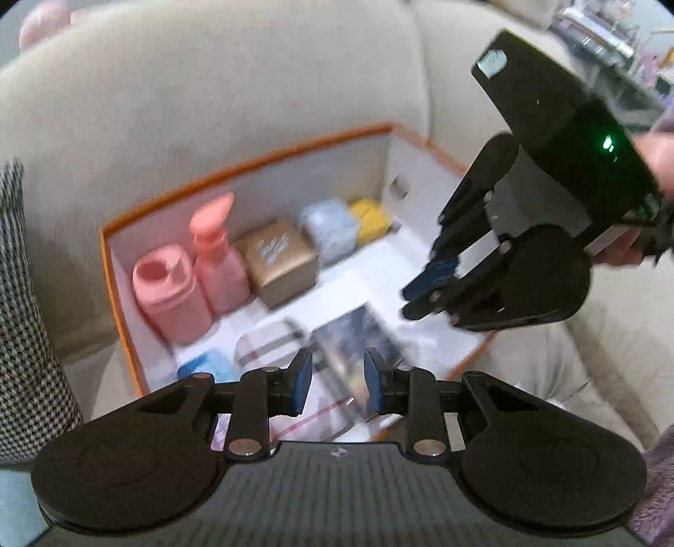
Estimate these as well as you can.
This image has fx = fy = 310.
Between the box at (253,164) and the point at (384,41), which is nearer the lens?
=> box at (253,164)
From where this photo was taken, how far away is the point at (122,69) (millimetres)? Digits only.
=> 161
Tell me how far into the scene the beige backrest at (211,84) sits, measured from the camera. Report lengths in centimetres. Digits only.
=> 21.1
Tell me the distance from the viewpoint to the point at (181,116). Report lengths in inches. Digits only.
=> 8.2
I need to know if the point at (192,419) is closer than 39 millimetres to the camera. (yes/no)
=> no
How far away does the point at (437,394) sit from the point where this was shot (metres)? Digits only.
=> 0.083
